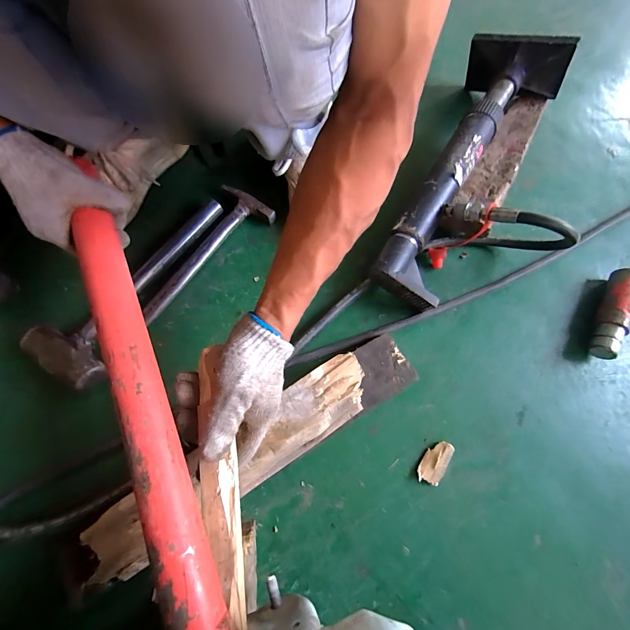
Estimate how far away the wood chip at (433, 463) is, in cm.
39.7
